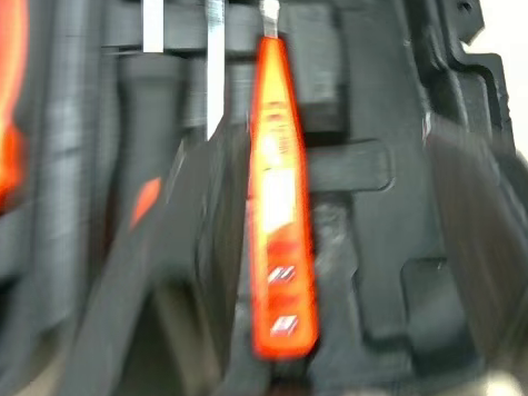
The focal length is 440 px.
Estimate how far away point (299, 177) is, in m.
0.143
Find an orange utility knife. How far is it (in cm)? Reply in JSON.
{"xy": [286, 330], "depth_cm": 12.9}
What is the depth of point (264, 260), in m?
0.134
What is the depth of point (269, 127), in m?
0.144
